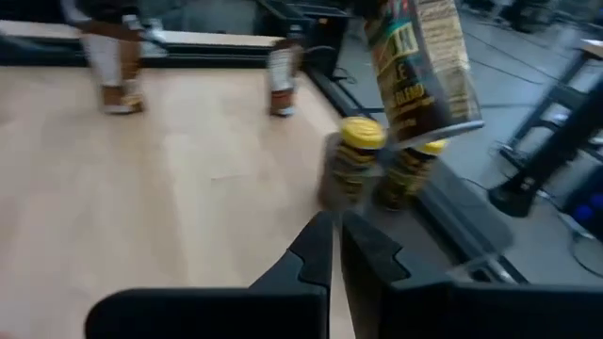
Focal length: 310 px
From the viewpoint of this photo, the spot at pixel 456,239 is 0.363 metres away.
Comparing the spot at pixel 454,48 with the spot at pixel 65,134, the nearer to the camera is the spot at pixel 454,48.
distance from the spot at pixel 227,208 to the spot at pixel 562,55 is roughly 5.791 metres
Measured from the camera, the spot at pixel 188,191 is 0.364 metres away.
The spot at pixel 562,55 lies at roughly 4.354 metres from the camera.
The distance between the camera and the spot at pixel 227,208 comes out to 0.357 metres.
